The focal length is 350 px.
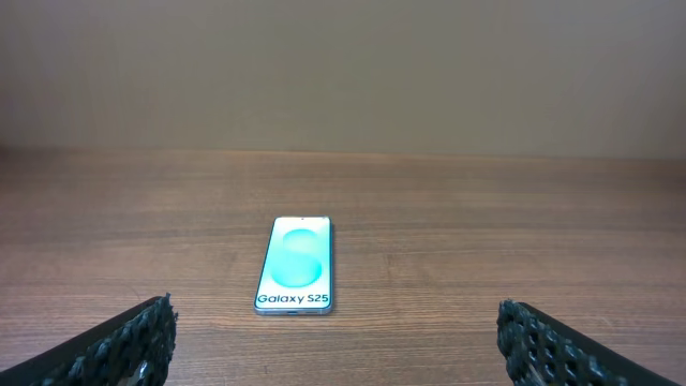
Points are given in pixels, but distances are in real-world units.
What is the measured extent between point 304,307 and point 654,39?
2.228 ft

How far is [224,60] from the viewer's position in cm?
54.1

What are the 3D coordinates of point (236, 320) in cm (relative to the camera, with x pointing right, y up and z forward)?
(-9.3, -10.9, 30.0)

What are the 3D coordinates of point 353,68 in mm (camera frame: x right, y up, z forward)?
(15, 201, 554)

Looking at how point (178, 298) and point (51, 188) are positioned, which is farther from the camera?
point (51, 188)

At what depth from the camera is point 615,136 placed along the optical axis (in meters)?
0.64

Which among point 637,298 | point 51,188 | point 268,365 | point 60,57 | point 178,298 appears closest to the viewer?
point 268,365

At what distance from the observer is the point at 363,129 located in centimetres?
60.7

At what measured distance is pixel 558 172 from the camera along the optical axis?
0.59 metres

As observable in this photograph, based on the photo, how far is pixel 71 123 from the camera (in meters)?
0.58

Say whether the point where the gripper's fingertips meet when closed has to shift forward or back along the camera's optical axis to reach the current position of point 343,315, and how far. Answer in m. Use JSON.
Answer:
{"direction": "forward", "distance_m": 0.213}

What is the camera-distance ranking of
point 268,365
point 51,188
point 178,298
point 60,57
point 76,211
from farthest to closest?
1. point 60,57
2. point 51,188
3. point 76,211
4. point 178,298
5. point 268,365

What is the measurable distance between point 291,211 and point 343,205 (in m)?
0.07

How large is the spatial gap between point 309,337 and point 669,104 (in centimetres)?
73.8

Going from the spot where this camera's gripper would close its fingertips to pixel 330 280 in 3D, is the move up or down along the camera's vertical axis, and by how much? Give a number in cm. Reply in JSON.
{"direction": "down", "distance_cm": 4.9}

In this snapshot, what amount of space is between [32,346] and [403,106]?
54.1 centimetres

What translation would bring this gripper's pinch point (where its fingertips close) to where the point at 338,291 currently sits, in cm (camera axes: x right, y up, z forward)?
(-0.4, -5.9, 23.8)

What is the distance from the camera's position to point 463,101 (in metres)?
0.59

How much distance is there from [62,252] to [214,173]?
0.710 ft

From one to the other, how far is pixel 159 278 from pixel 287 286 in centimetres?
12.9

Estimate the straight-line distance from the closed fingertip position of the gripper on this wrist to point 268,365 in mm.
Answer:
204

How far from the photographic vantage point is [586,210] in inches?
18.97

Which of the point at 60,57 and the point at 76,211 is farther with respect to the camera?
the point at 60,57

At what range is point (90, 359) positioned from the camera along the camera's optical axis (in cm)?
6.5

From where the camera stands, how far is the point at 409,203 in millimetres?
479

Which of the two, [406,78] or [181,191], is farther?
[406,78]

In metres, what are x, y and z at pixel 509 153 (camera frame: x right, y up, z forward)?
(0.310, 0.075, 0.645)
